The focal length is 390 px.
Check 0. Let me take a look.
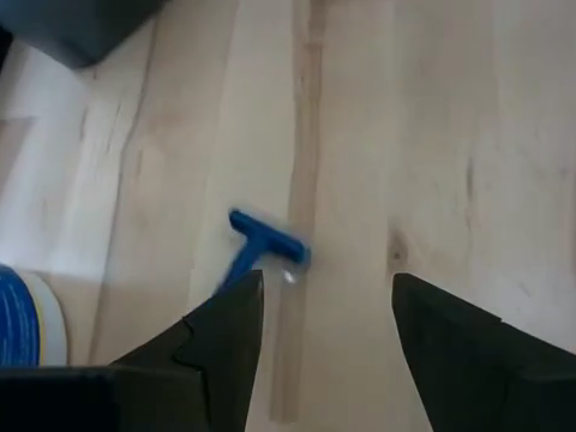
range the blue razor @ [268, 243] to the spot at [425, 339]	9 centimeters
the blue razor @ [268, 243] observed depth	16 centimeters
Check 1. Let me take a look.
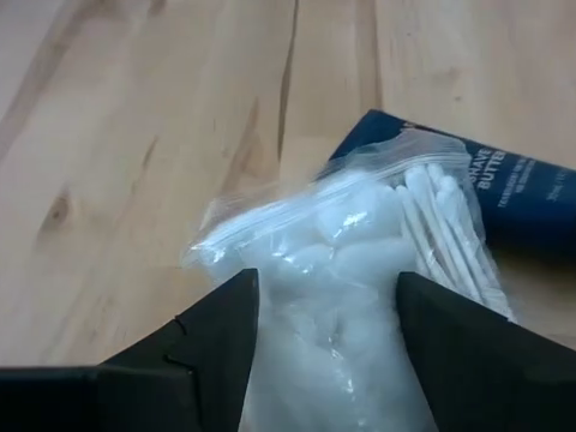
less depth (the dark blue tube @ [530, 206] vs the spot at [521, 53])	the dark blue tube @ [530, 206]
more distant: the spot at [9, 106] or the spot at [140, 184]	the spot at [9, 106]
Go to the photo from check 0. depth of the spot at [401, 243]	15 centimeters
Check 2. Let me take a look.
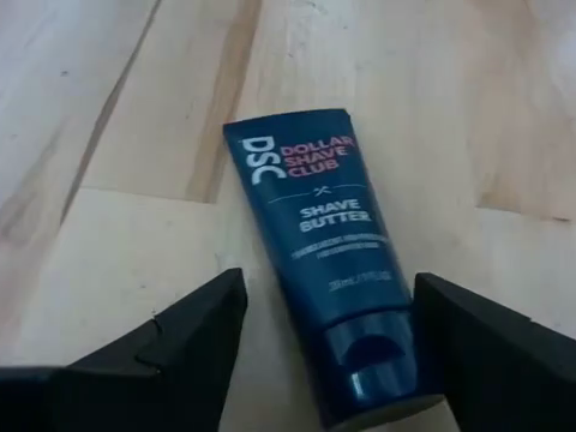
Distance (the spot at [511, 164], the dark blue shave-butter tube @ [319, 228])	9 centimeters
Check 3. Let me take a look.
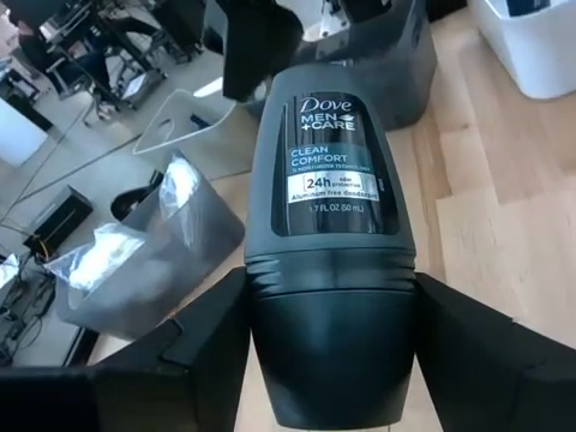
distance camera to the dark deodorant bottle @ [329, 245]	9 centimeters
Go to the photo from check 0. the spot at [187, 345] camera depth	6 centimeters
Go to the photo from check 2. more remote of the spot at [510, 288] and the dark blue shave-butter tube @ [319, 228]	the spot at [510, 288]
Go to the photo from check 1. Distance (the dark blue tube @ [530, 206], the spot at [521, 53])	12 centimeters
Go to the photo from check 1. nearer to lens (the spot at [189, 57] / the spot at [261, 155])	the spot at [261, 155]
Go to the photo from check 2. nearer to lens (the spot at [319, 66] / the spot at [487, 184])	the spot at [487, 184]
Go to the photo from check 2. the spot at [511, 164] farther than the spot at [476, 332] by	7 centimeters
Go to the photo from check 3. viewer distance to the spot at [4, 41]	422 centimeters
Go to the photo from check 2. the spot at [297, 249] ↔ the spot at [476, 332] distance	4 centimeters
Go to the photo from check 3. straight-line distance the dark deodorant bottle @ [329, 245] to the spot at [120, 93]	472 centimeters
